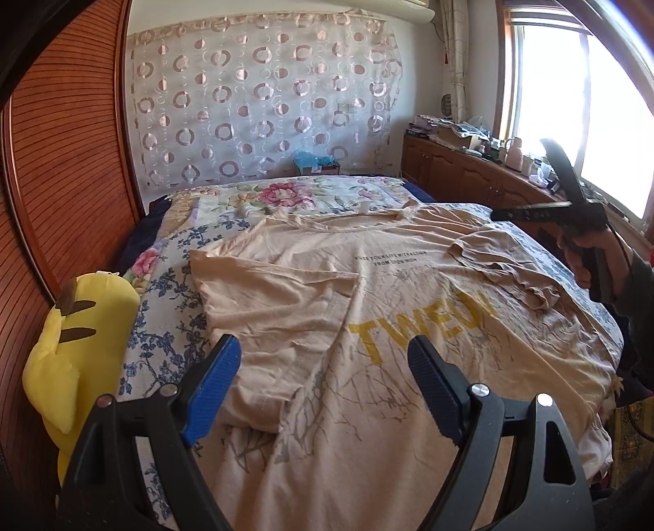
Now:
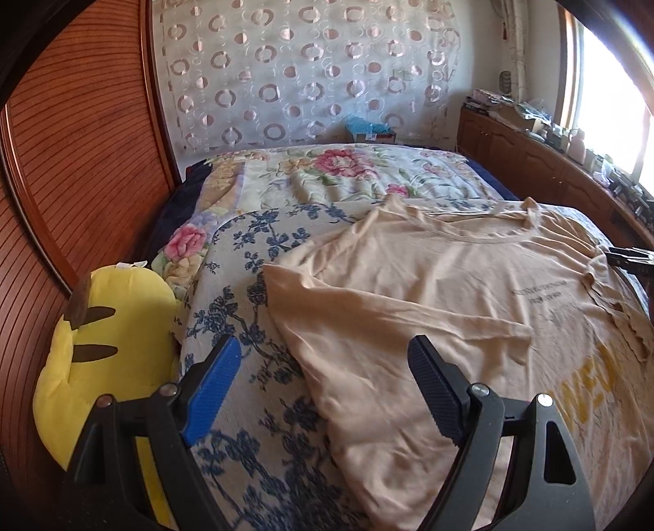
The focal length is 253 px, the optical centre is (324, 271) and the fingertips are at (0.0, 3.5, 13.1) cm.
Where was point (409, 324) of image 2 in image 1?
[263, 273]
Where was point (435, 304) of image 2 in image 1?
[288, 265]
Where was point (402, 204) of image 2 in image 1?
[286, 214]
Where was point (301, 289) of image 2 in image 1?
[206, 258]
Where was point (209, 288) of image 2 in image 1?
[160, 269]
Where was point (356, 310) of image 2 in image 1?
[233, 267]
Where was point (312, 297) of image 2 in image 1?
[211, 262]
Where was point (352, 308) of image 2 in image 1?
[231, 266]
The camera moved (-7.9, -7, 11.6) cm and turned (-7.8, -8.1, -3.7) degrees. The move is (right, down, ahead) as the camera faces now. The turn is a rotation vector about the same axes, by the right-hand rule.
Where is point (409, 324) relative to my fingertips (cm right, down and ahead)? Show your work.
In image 1: (263, 273)
Lens distortion: too large to triangulate
Depth by eye: about 14.8 cm
Right of the camera: about 5.3 cm
Down from the camera: about 3.3 cm
Offset = (right, down, depth) - fingertips = (5.3, 3.3, 14.8) - (0.0, 3.5, 13.1) = (5.3, -0.2, 1.7) cm
Between the fingers? no
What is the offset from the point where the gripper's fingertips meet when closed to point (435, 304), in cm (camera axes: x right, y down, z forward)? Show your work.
In image 1: (288, 265)
Lens distortion: too large to triangulate
Depth by eye: about 16.8 cm
Right of the camera: about 8.0 cm
Down from the camera: about 2.3 cm
Offset = (right, down, depth) - fingertips = (8.0, 2.3, 16.8) - (0.0, 3.5, 13.1) = (8.0, -1.2, 3.7) cm
Between the fingers? no
